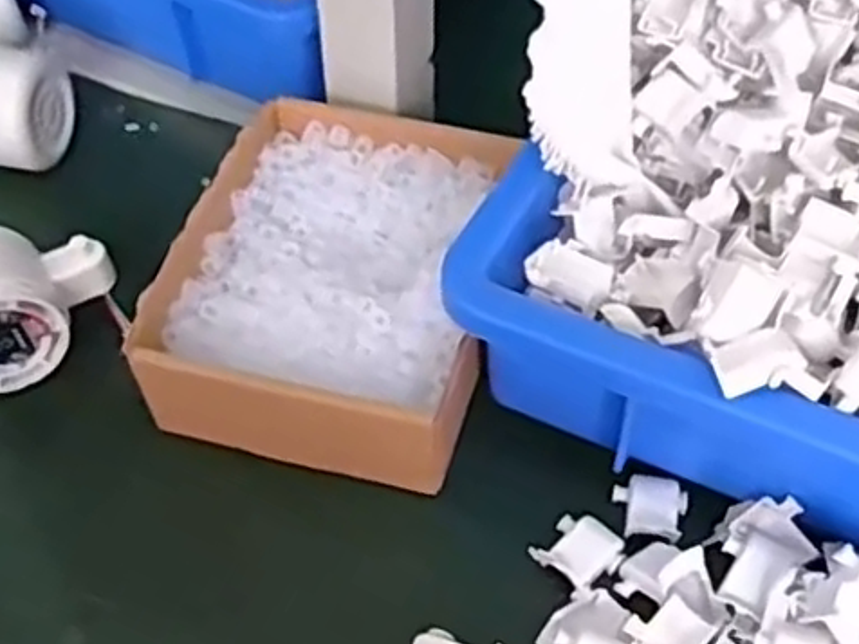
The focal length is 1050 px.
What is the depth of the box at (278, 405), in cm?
47.0
